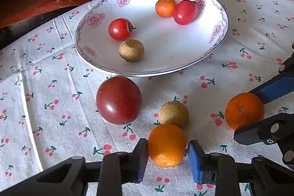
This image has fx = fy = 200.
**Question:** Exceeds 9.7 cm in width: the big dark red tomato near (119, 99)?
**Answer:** No.

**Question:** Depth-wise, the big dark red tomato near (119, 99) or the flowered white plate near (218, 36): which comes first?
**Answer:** big dark red tomato

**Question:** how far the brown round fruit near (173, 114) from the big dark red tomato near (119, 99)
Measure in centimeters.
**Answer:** 4.7

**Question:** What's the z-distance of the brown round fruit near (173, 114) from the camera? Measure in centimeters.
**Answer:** 17.0

